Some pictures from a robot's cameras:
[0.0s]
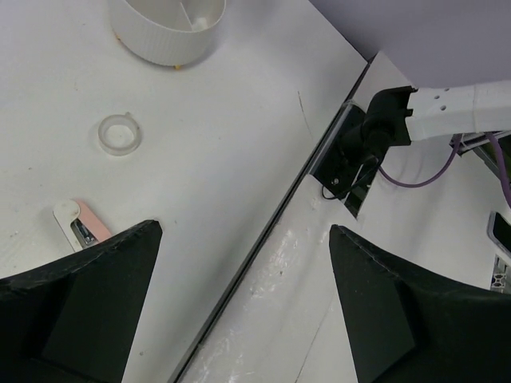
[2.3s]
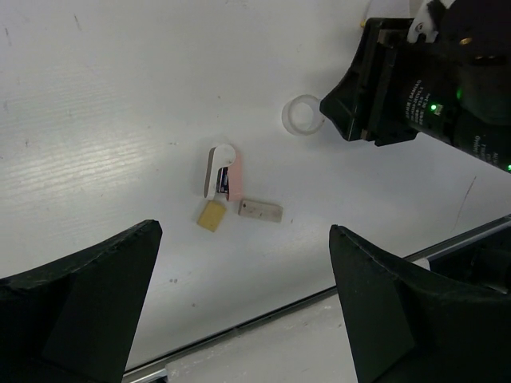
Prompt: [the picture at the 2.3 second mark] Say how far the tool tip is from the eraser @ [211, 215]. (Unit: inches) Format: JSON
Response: {"estimate_in": 8.8}

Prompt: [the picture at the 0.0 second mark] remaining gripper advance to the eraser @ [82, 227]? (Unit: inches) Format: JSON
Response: {"estimate_in": 4.4}

